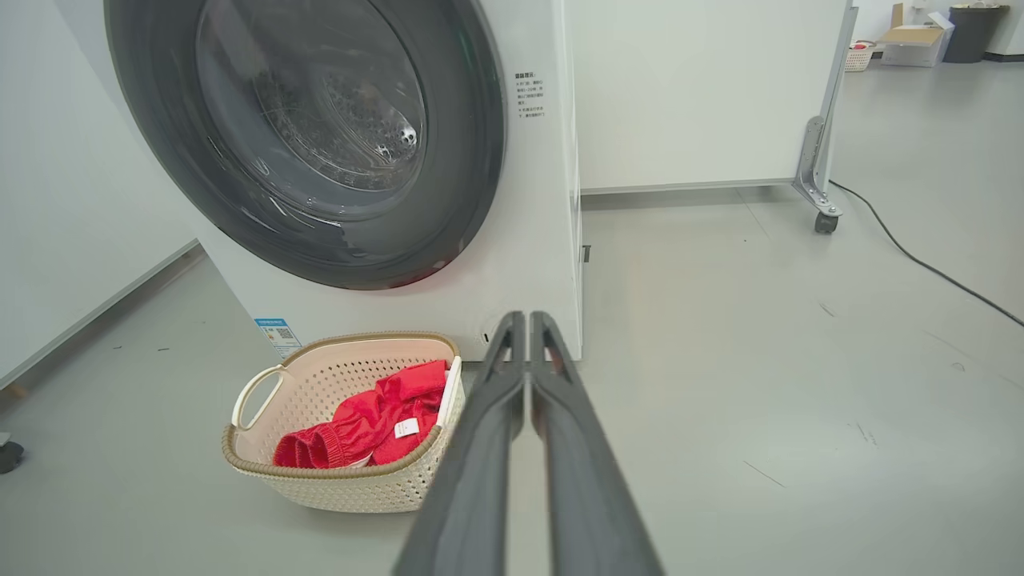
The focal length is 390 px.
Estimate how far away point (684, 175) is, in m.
0.99
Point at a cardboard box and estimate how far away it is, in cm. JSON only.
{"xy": [915, 45], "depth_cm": 199.3}
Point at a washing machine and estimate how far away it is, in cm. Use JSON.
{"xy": [357, 130], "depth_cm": 48.5}
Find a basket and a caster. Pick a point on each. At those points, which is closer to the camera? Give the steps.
Basket: pixel (336, 369), depth ~ 59.6 cm
Caster: pixel (826, 222), depth ~ 85.0 cm
Comparison: 59.6 < 85.0
Answer: basket
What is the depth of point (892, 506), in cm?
41.2
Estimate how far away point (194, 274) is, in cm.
114.1
